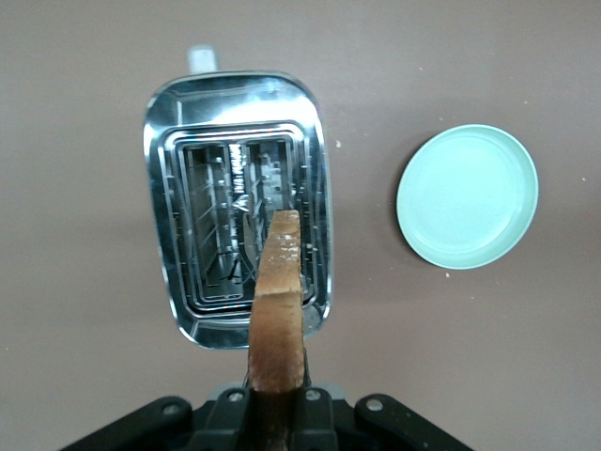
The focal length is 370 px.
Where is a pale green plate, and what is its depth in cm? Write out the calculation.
Pixel: (468, 188)
Endpoints: (415, 249), (520, 143)
Size in pixels = √((520 − 415)² + (249 − 143)²) = 149 px
Physical size ≈ 19.7 cm
Distance = focal length × physical size / size in pixels = 370 × 19.7 / 149 = 48.9 cm
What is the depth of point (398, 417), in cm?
10.4
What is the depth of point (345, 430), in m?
0.107
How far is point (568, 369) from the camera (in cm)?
59.8
